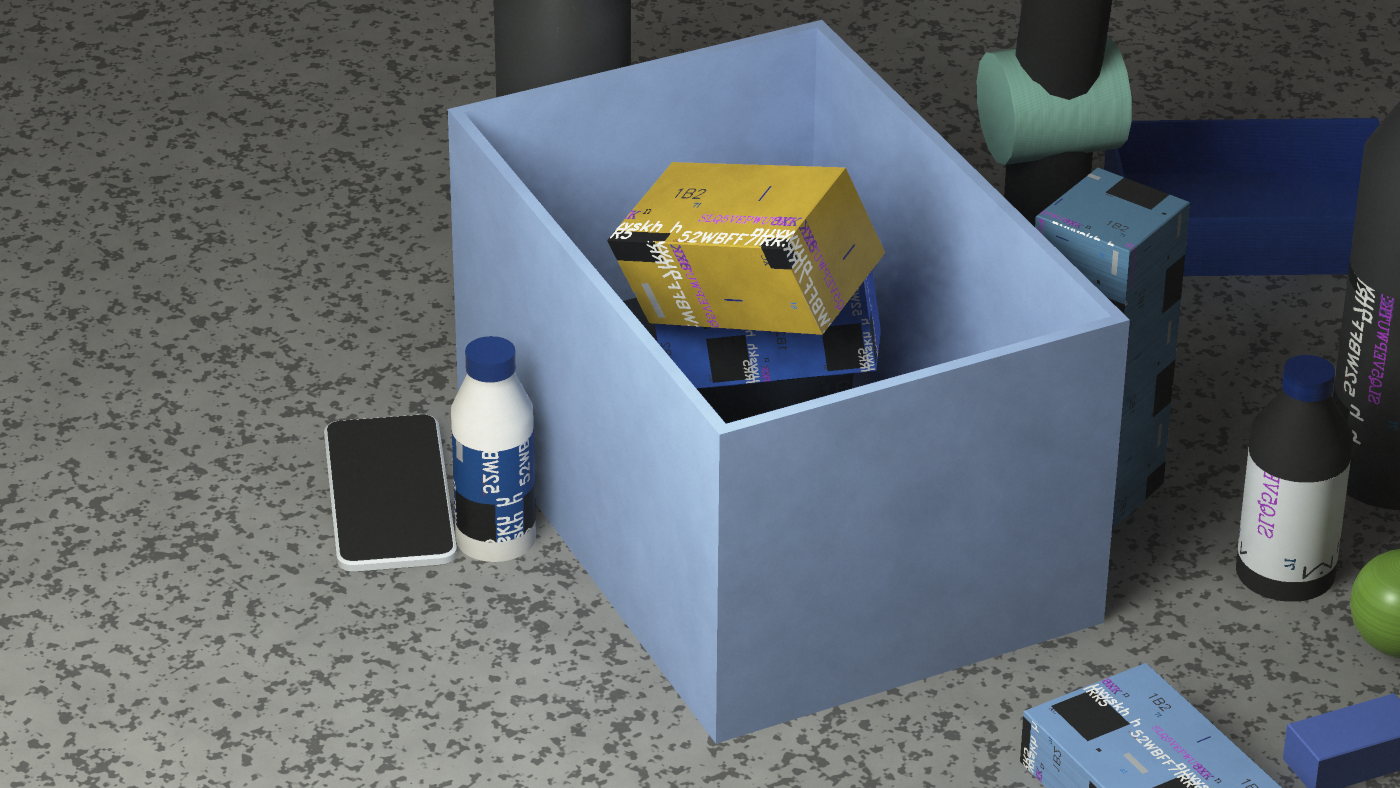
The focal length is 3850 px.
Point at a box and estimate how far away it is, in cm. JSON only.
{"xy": [747, 246], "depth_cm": 221.9}
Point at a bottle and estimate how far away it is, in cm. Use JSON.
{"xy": [493, 455], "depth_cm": 231.5}
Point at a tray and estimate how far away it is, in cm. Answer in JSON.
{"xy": [1255, 189], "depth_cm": 271.3}
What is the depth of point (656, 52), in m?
2.870
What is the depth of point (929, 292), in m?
2.406
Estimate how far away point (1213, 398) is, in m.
2.509
